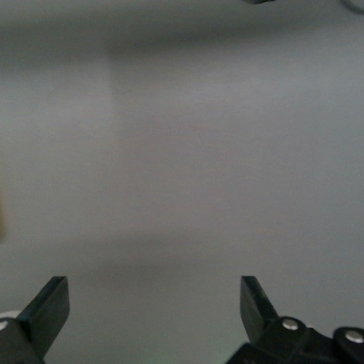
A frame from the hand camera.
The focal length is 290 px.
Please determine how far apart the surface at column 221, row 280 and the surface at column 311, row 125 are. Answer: 37.7 centimeters or so.
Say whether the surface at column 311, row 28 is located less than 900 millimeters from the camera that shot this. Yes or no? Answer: yes
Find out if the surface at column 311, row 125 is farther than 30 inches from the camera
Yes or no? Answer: no
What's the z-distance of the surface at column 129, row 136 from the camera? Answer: Somewhere near 61.7 centimeters.
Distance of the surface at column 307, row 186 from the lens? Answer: Looks like 61.6 centimeters.
